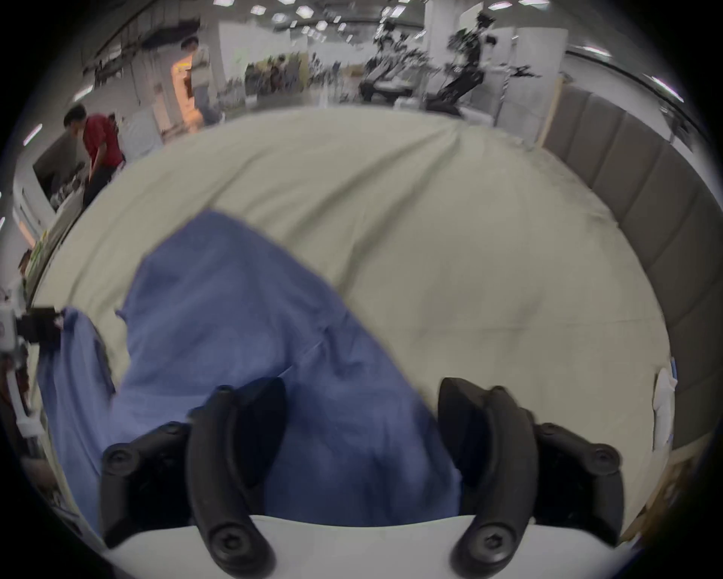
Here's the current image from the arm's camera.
### Where along the depth axis is the surface at (478, 241), counting from the camera? Give it in metres.
0.174

### Where along the depth axis is the surface at (392, 202), counting from the camera? Give it in metres.
0.198

### Where along the depth axis is the surface at (189, 321), counting from the camera? Give it in metres.
0.122

### Where along the depth axis is the surface at (435, 454), counting from the camera? Give it in metres.
0.085

